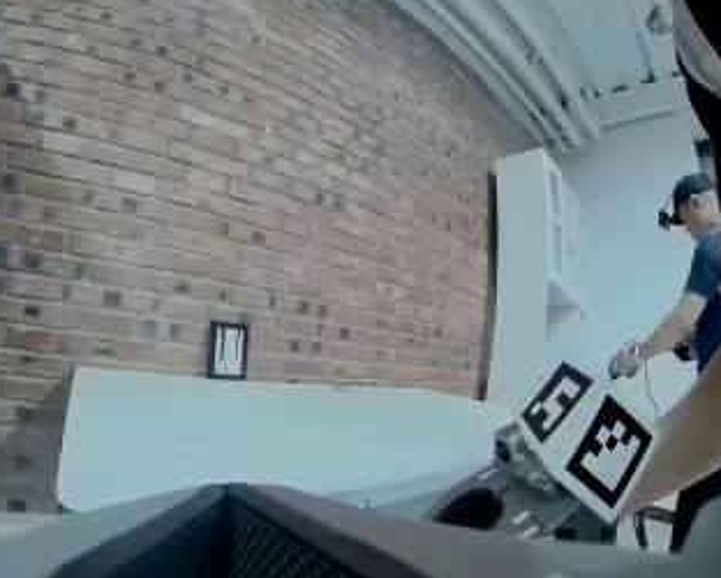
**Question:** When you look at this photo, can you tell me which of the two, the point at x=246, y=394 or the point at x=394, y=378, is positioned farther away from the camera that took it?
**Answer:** The point at x=394, y=378.

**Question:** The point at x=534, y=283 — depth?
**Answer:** Around 1.71 meters.

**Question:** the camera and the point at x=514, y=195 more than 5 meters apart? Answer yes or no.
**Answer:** No.

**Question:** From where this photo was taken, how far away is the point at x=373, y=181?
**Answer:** Around 1.31 meters.

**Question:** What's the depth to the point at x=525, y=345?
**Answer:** Around 1.68 meters.

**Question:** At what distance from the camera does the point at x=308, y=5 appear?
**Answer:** Around 1.18 meters.

